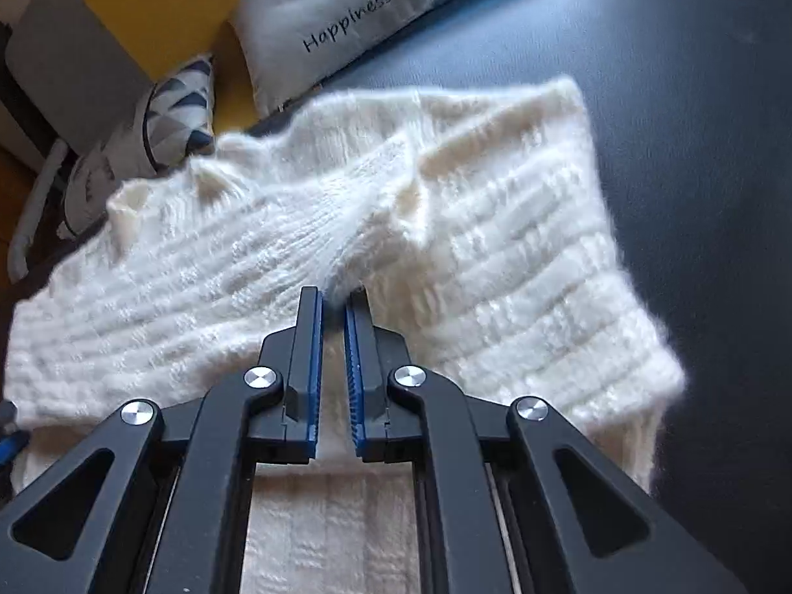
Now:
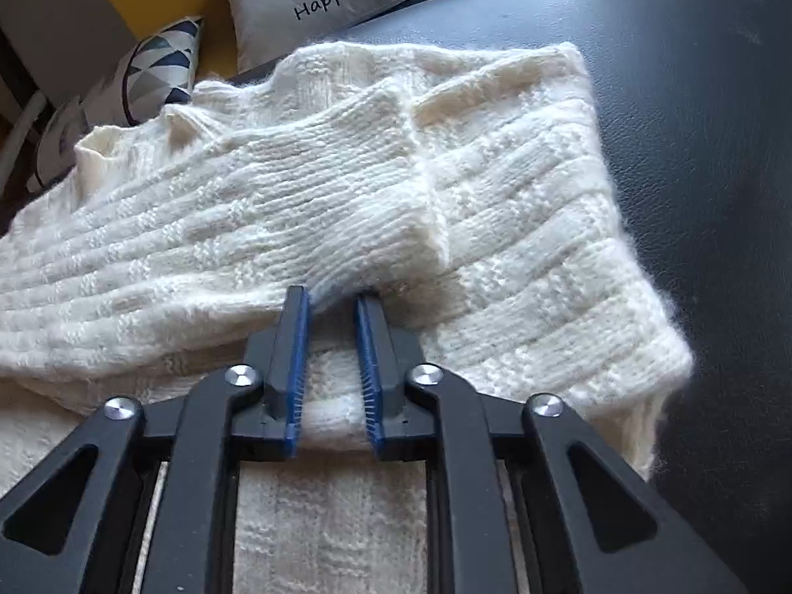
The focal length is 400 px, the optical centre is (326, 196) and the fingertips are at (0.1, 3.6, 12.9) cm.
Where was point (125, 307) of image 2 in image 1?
[175, 356]
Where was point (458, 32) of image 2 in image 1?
[461, 69]
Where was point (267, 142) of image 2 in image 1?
[294, 197]
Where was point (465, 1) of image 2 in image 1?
[466, 32]
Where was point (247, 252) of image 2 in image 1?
[271, 294]
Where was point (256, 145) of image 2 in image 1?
[284, 200]
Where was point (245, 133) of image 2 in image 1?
[273, 189]
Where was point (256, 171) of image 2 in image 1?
[281, 221]
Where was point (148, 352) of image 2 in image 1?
[196, 395]
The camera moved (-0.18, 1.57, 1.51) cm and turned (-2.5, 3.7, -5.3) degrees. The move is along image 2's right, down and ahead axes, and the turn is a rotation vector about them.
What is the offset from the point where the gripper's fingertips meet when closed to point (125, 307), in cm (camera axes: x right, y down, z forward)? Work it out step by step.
In image 1: (175, 356)
Lens distortion: too large to triangulate
Depth ≈ 15.2 cm
Right of the camera ≈ -8.7 cm
Down from the camera ≈ 4.8 cm
Offset = (right, down, depth) - fingertips = (-8.7, 4.8, 15.2) - (0.1, 3.6, 12.9) = (-8.8, 1.2, 2.3) cm
Would the fingertips close on that exact spot? no
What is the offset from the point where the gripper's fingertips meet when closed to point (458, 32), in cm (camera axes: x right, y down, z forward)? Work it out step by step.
In image 1: (461, 69)
Lens distortion: too large to triangulate
Depth ≈ 20.5 cm
Right of the camera ≈ 7.5 cm
Down from the camera ≈ -9.4 cm
Offset = (right, down, depth) - fingertips = (7.5, -9.4, 20.5) - (0.1, 3.6, 12.9) = (7.4, -13.0, 7.6) cm
Would the fingertips close on that exact spot? no
